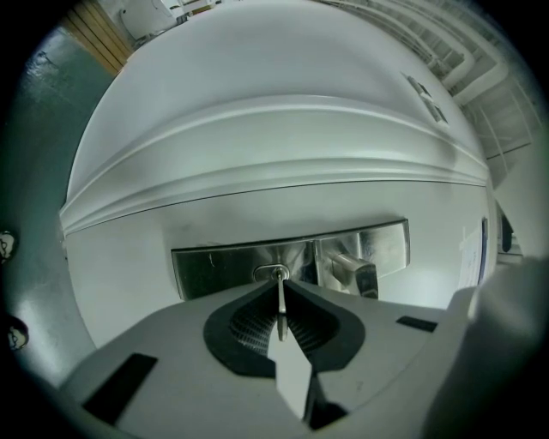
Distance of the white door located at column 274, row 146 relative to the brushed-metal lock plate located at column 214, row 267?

15 centimetres

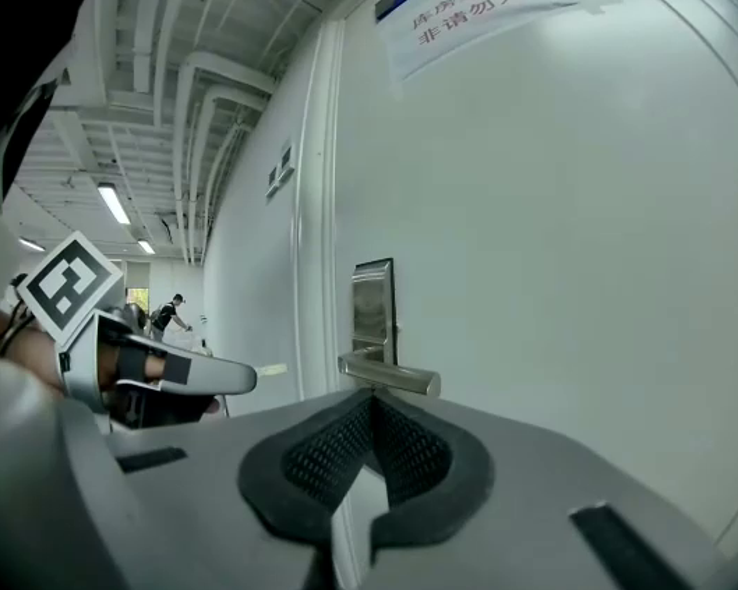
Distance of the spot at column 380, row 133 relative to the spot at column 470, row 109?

15 centimetres

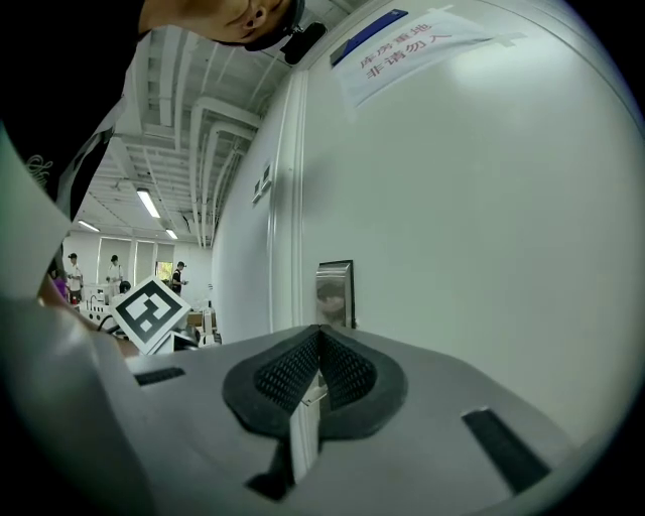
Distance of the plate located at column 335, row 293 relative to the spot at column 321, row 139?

31 centimetres

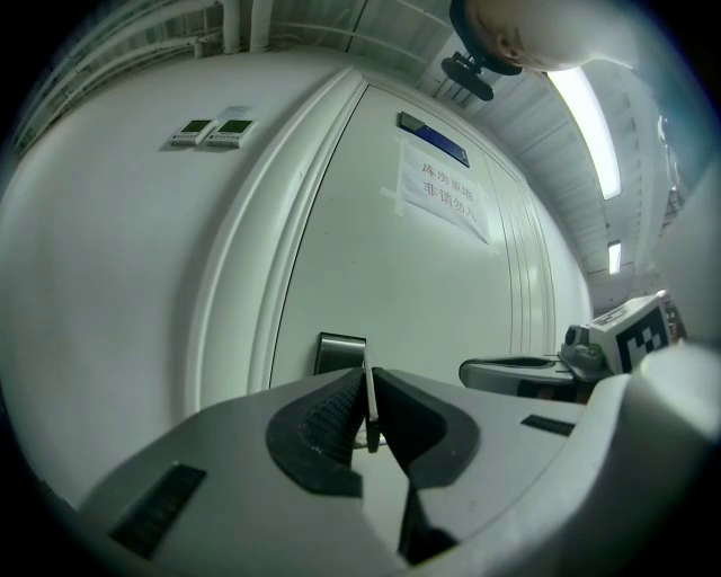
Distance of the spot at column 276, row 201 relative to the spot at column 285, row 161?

8 centimetres

